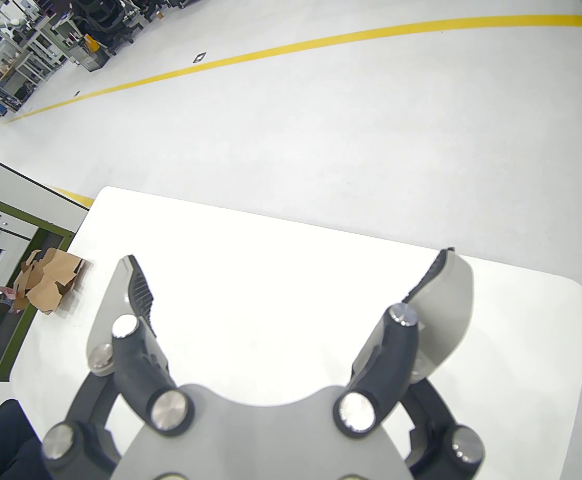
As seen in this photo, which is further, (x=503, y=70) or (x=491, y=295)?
(x=503, y=70)

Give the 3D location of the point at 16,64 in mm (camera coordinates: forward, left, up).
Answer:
(3422, 4663, 2985)

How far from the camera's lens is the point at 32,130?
3271mm

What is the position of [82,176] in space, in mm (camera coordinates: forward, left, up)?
(2082, 1915, 591)

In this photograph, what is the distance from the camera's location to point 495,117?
98.0 centimetres

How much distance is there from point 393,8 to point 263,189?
4.763ft

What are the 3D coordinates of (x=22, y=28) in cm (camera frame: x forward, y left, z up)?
(316.6, 433.0, 342.0)

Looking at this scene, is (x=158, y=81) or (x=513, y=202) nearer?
(x=513, y=202)

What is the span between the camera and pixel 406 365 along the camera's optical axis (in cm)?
6.7

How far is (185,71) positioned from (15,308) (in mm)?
2244

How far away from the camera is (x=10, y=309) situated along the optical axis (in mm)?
888

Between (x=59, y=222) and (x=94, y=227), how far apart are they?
40.25 inches

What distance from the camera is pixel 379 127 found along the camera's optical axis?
1167 millimetres

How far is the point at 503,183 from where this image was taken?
2.879 ft

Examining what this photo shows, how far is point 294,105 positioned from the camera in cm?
144.2

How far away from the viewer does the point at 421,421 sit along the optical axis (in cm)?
7.8

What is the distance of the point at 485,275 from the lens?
290mm

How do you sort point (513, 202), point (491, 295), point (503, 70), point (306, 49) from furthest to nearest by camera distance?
point (306, 49) > point (503, 70) > point (513, 202) > point (491, 295)

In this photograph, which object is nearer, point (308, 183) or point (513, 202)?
point (513, 202)

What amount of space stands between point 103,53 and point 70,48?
424 millimetres

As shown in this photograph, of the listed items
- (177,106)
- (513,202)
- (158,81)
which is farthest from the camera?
(158,81)

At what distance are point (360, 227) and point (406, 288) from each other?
0.720 m

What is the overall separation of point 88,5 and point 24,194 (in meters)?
2.981
